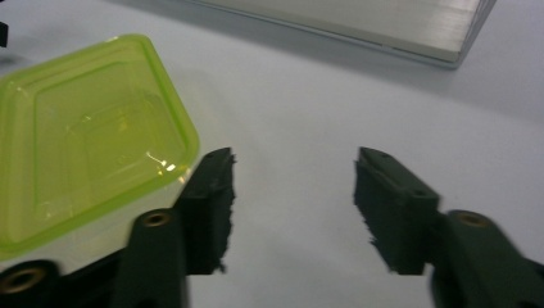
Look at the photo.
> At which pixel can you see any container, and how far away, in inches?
82,135, 8.8 in
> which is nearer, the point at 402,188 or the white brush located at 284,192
white brush not found
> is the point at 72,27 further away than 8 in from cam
yes
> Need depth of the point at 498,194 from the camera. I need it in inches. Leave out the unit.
6.5
